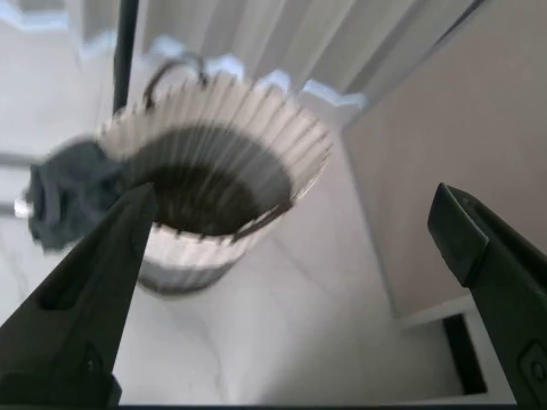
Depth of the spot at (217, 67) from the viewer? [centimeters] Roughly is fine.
140 cm
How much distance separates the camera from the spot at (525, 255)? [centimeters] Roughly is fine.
15 cm
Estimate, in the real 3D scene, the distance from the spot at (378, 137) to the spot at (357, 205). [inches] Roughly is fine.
10 in
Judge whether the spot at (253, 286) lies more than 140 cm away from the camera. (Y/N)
N
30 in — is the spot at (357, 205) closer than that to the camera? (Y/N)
N
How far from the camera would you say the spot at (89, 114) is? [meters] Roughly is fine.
1.10 m
